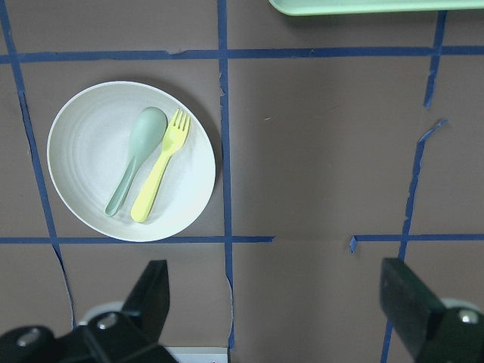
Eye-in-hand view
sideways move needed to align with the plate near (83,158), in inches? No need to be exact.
9 inches to the left or so.
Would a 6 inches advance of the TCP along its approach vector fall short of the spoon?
yep
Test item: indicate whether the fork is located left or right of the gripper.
I'm going with left.
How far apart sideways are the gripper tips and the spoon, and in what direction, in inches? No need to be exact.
Looks like 6 inches to the left.
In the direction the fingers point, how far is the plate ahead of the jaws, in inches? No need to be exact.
Approximately 11 inches.
